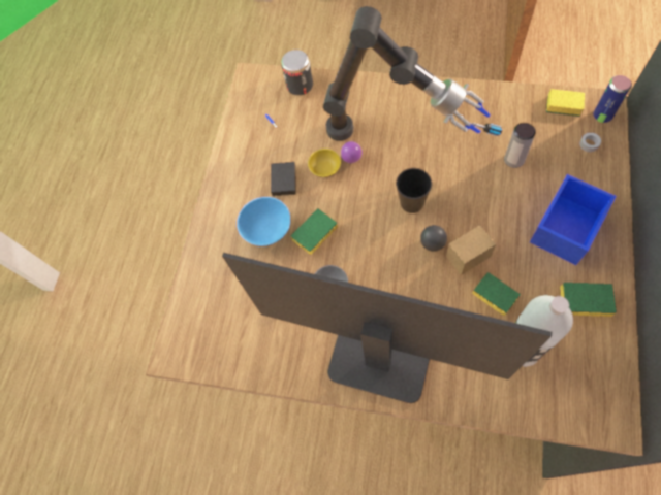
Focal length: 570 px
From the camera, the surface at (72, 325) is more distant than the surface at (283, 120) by 0.79 meters.
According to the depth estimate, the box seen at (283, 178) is 1.51 meters from the camera.
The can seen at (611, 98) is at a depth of 1.43 meters.
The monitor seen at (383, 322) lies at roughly 1.04 meters from the camera.
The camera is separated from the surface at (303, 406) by 2.19 meters.
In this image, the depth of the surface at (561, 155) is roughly 1.49 meters.
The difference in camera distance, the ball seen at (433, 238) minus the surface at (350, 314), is 0.31 meters.
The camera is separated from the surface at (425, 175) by 1.40 meters.
